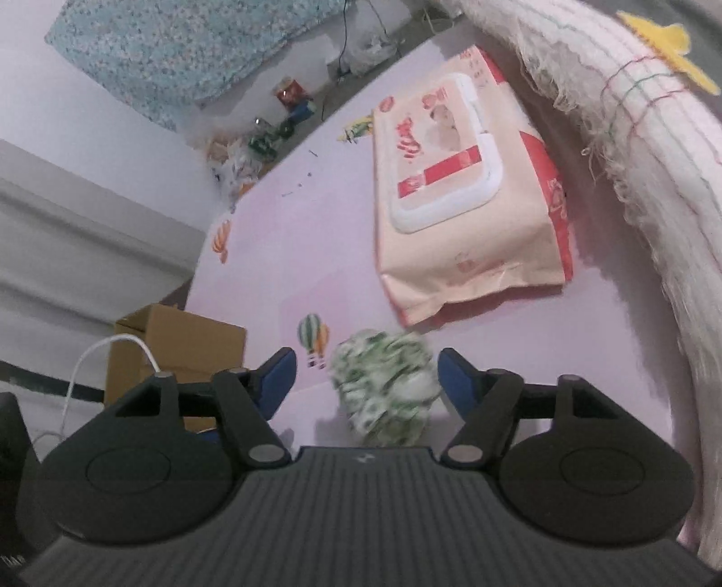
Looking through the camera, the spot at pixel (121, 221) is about 1.42 m away.
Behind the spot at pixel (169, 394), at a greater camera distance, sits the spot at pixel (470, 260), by 0.09 m.
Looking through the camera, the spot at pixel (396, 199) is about 0.21 m away.
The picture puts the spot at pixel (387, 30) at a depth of 1.14 m.
